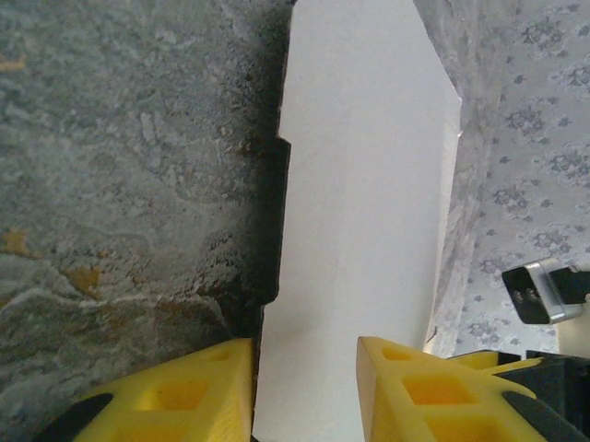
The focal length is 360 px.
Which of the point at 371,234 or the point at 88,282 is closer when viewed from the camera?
the point at 88,282

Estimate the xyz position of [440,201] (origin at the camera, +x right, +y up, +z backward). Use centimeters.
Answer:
(10.4, 1.5, -26.6)

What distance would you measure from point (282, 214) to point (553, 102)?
55.8 centimetres

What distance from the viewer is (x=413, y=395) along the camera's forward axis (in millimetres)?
71

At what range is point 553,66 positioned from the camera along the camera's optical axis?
1.613 feet

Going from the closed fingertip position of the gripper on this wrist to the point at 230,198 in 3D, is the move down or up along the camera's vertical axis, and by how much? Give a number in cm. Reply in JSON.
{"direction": "up", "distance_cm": 4.1}

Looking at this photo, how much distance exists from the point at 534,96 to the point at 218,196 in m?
0.578

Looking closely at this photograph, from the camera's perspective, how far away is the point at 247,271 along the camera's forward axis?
10.0 cm

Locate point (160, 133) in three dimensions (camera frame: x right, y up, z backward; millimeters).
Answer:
(-27, 17, -70)

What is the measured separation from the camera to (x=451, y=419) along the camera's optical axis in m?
0.057

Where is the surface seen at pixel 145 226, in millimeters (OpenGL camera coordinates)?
(-30, -1, -71)

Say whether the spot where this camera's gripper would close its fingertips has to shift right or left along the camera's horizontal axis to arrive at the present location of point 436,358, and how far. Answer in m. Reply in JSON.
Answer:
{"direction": "right", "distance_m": 0.028}

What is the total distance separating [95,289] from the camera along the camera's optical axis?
0.065 m

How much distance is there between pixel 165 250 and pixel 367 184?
0.093 m

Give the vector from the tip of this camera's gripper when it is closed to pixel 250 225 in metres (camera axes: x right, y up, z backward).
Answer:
(-0.015, 0.034, -0.005)

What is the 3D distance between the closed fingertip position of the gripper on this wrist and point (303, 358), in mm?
33

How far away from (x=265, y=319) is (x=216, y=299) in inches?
0.72

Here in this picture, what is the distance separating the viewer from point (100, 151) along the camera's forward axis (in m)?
0.061

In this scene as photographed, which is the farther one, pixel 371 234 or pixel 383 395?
pixel 371 234

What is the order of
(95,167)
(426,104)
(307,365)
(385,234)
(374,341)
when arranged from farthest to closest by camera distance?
(426,104) > (385,234) > (307,365) > (374,341) > (95,167)

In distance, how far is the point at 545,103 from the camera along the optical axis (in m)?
0.504

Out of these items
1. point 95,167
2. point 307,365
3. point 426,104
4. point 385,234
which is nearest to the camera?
point 95,167

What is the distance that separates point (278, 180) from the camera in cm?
10.4

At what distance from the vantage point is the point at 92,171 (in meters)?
0.061

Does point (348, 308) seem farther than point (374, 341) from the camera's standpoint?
Yes

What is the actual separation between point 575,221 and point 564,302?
0.363 metres
